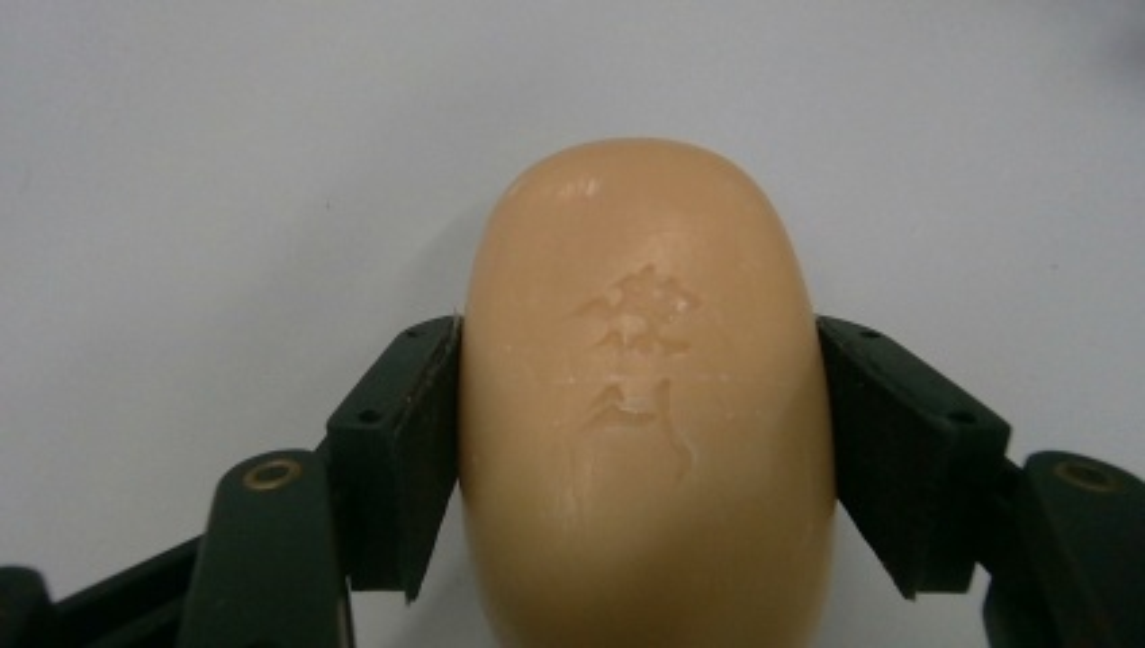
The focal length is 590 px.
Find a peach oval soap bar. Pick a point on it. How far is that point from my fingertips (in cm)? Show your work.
Where the fingertips would meet: pixel (622, 363), depth ≈ 11.4 cm
Peach oval soap bar: pixel (649, 484), depth ≈ 7.4 cm
Ahead = object depth - fingertip depth = 7.4 - 11.4 = -4.0 cm
Right of the fingertips ≈ 0.0 cm
Down from the fingertips ≈ 1.3 cm
Distance = √(ahead² + right² + down²) = √((-4.0)² + 0.0² + 1.3²) = 4.2 cm
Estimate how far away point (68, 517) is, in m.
0.120
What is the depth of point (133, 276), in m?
0.139
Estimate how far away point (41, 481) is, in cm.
12.3
